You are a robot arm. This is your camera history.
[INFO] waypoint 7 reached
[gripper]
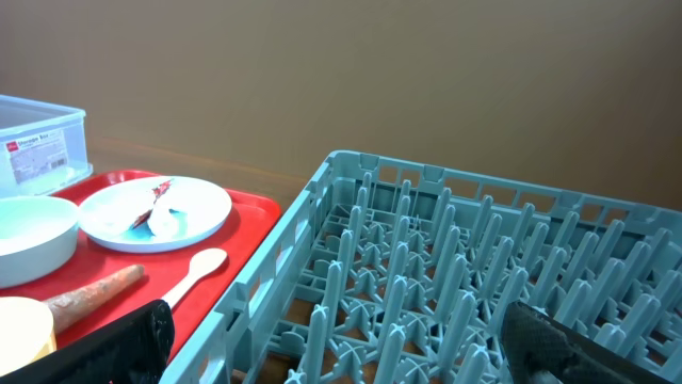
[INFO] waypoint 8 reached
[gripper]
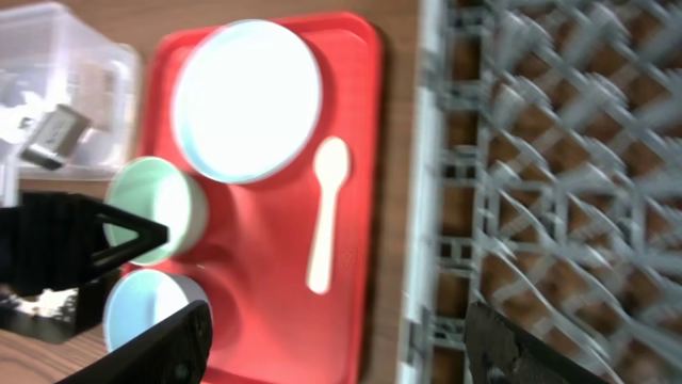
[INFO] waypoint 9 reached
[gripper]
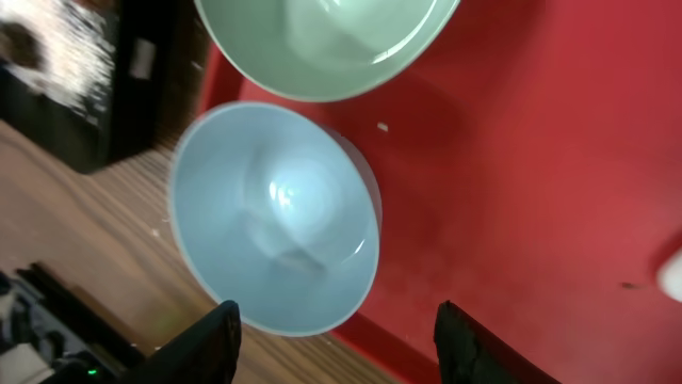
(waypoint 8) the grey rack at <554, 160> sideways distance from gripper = Right by 18.3 centimeters
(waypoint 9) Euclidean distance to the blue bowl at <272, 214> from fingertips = 13.7 centimeters
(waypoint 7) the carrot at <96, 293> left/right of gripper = Left
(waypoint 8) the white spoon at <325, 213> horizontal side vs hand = Left
